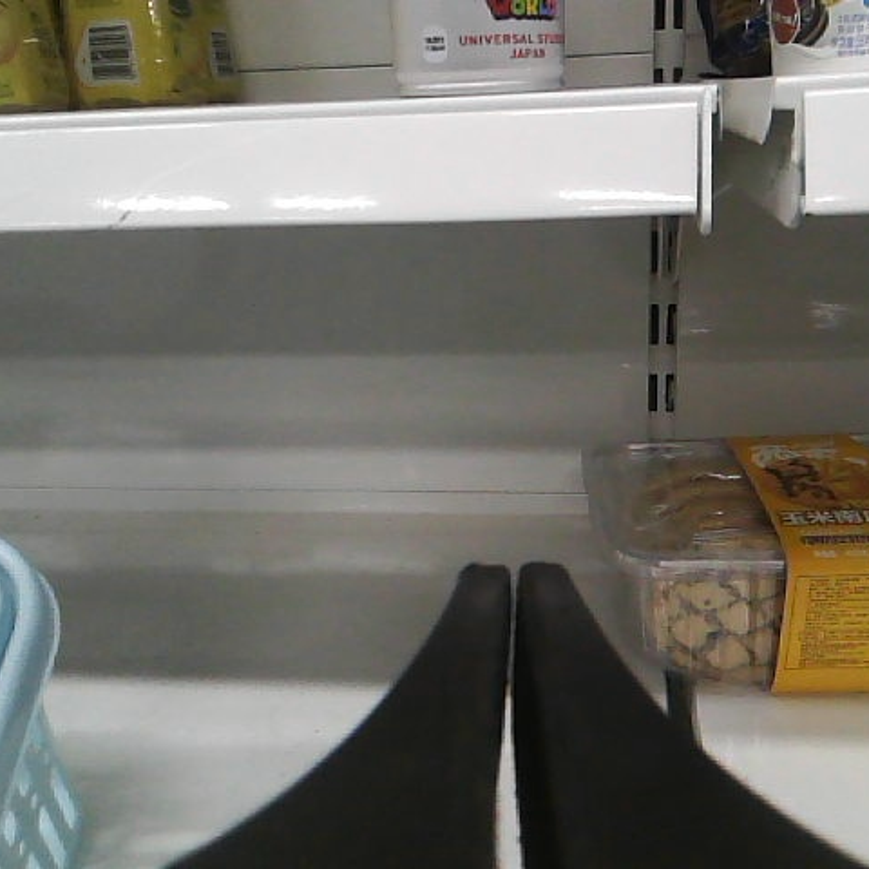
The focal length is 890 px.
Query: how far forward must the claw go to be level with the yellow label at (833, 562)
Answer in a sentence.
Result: The along-axis distance from the fingertips to the yellow label at (833, 562) works out to 251 millimeters.
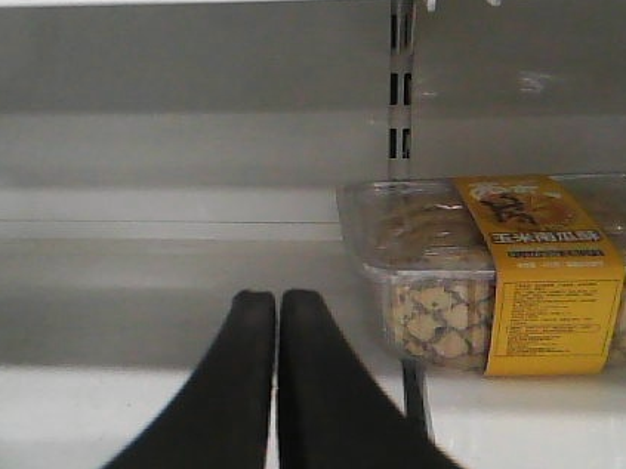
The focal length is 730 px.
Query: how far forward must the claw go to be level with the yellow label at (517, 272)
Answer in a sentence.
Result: The along-axis distance from the fingertips to the yellow label at (517, 272) works out to 272 millimeters.
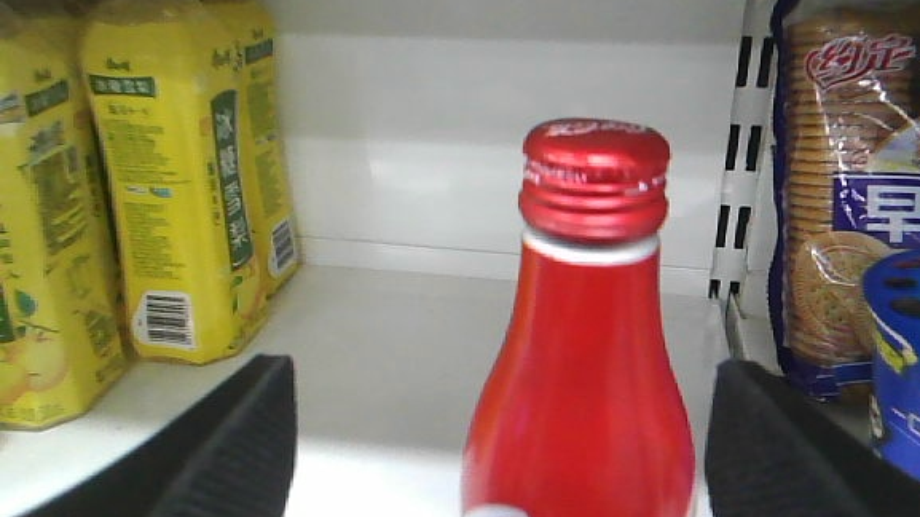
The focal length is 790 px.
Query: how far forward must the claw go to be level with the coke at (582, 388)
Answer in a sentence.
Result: The along-axis distance from the fingertips to the coke at (582, 388) works out to 24 millimeters.
